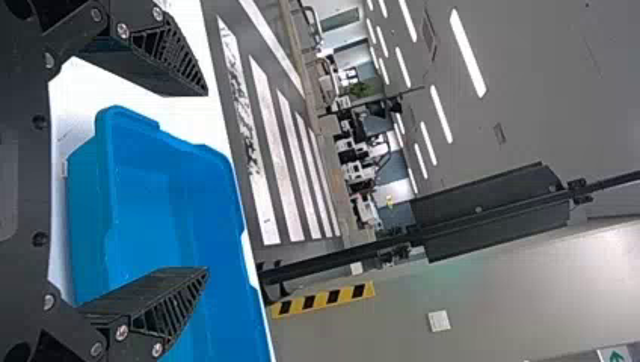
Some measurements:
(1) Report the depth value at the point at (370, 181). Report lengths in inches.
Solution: 351.1 inches
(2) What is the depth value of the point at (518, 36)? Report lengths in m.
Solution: 3.164 meters
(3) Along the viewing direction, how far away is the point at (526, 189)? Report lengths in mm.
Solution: 1608 millimeters
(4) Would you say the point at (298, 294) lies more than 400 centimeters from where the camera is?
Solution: no
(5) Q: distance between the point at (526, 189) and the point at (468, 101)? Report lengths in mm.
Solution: 3762 millimeters
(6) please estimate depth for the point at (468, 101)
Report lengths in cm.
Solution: 495.9 centimeters
